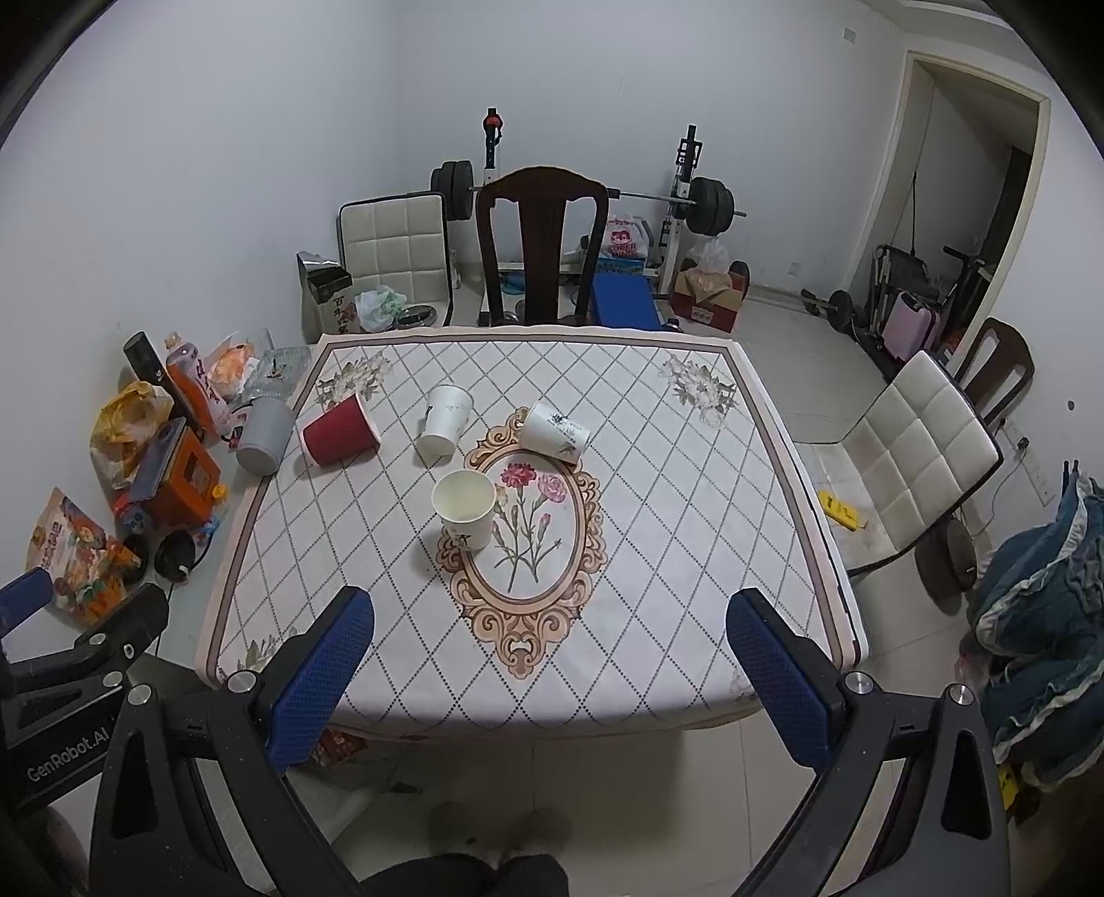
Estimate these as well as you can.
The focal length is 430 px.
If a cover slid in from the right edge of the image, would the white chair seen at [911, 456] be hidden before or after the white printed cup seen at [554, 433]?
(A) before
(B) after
A
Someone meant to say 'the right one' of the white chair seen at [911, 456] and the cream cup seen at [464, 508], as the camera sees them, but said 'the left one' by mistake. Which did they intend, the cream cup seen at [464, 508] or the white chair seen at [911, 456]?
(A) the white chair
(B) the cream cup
A
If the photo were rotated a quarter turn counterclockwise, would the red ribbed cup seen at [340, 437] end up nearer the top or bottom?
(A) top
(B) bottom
B
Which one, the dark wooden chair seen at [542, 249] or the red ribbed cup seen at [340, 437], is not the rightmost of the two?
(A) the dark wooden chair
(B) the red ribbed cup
B
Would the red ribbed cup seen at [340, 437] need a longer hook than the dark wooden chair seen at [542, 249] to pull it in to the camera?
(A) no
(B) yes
A
